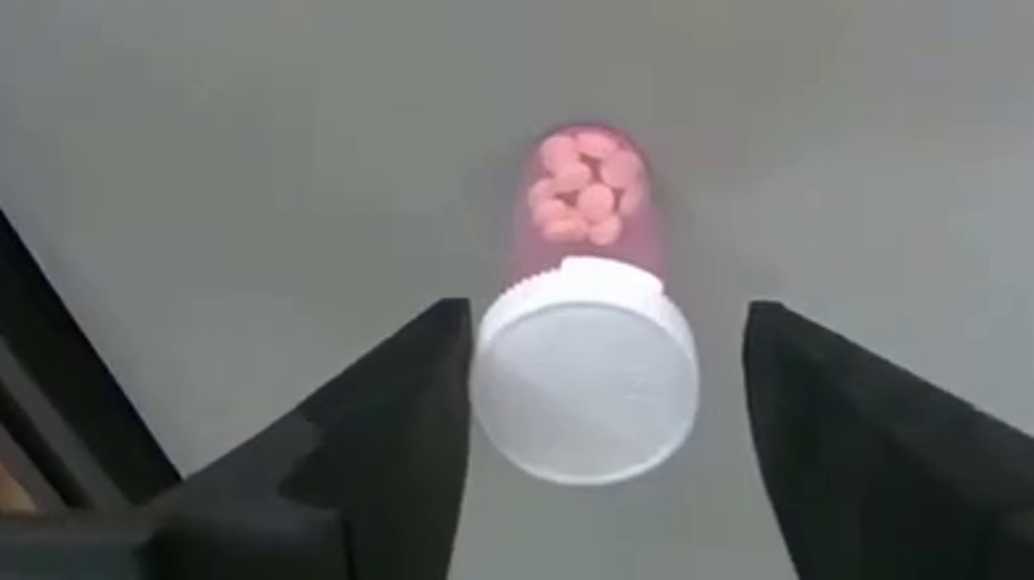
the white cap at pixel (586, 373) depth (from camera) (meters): 0.086
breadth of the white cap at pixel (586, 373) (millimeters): 23
